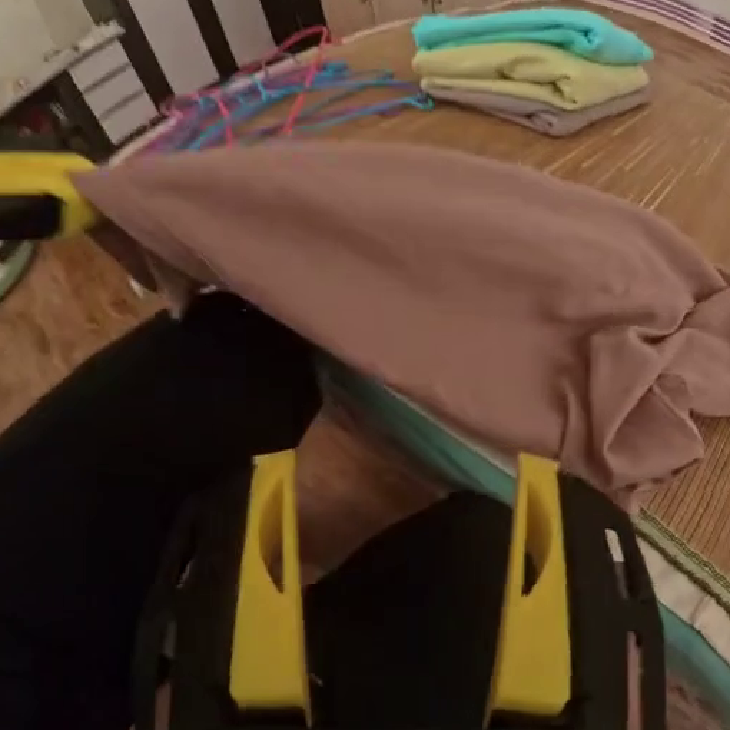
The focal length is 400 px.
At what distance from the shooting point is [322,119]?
0.555 meters

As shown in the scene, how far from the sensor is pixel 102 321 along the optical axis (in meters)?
1.336

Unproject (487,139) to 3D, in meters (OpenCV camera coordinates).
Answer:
(0.147, -0.291, 0.464)

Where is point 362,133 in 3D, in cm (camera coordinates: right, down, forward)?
(-0.6, -31.4, 50.9)

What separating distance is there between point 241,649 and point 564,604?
6.2 centimetres

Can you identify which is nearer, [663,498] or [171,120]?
[663,498]

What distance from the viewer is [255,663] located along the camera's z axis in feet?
0.177

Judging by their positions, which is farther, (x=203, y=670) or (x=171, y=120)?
(x=171, y=120)

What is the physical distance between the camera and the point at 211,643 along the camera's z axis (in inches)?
2.25

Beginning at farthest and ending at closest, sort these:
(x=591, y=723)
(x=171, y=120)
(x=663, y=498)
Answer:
(x=171, y=120) → (x=663, y=498) → (x=591, y=723)

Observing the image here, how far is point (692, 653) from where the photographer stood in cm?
15.1

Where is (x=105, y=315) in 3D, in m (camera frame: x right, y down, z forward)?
(-0.965, -0.226, 1.350)

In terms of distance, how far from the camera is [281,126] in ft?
1.795

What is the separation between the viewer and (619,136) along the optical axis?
18.09 inches

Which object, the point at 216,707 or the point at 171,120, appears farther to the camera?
the point at 171,120

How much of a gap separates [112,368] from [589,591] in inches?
10.69

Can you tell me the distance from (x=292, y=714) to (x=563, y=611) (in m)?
0.053

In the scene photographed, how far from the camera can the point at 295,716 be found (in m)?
0.047

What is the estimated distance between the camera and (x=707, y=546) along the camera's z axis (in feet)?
0.580

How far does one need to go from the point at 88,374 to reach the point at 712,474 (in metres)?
0.421

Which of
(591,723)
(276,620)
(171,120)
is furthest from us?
(171,120)

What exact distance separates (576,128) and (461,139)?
158 millimetres

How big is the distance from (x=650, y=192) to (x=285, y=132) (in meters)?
0.474
